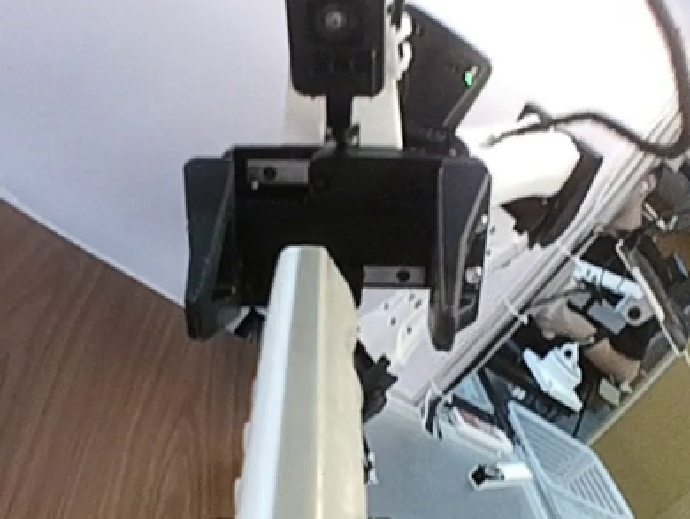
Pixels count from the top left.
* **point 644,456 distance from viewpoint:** 258 centimetres.
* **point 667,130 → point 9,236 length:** 86 centimetres.
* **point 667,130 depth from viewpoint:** 75 centimetres.
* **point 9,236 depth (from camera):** 59 centimetres.
